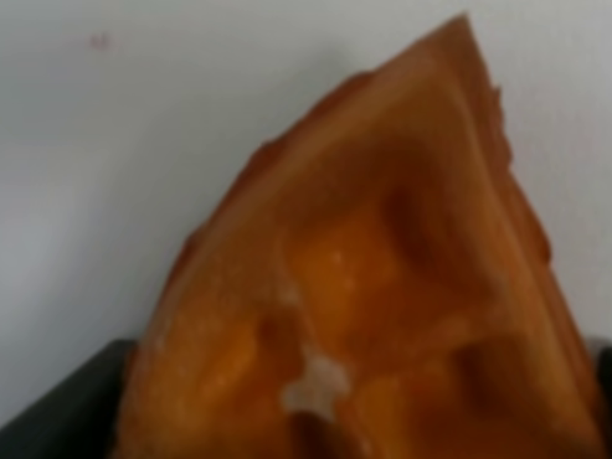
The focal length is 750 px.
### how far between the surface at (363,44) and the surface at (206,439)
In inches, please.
2.8 inches.

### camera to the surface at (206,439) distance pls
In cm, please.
8.0 centimetres.

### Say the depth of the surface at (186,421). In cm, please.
8.0 centimetres.

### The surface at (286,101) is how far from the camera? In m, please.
0.124 metres.

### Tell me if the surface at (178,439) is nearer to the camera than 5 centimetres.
No.

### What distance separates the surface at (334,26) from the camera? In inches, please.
4.8 inches.

